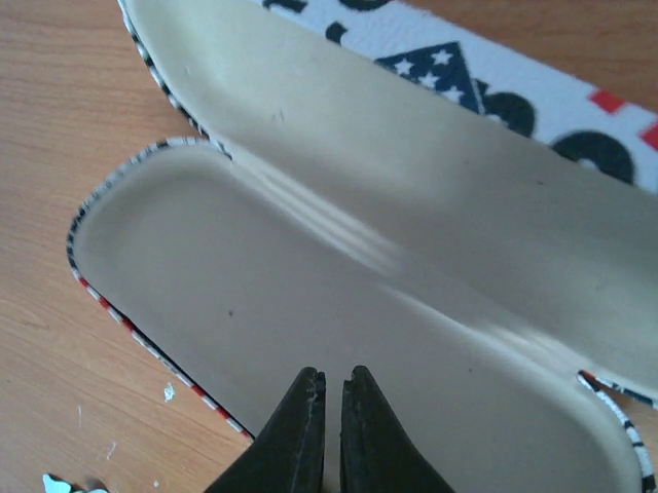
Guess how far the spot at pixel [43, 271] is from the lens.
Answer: The spot at pixel [43, 271] lies at roughly 21.8 cm from the camera.
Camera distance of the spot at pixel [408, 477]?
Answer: The depth of the spot at pixel [408, 477] is 5.1 cm.
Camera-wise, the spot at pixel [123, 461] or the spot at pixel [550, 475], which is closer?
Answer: Out of the spot at pixel [123, 461] and the spot at pixel [550, 475], closest to the camera is the spot at pixel [550, 475].
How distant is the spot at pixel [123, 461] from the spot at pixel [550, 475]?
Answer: The 3D distance between the spot at pixel [550, 475] and the spot at pixel [123, 461] comes to 22.6 cm.
